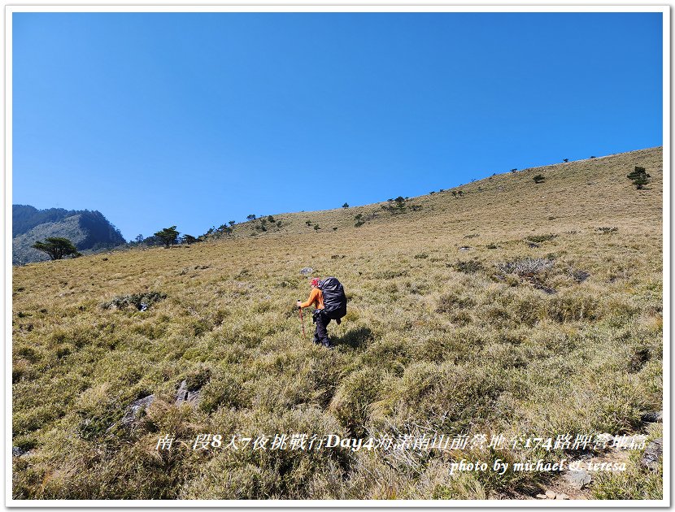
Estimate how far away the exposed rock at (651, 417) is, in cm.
401.2
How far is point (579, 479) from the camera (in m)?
3.332
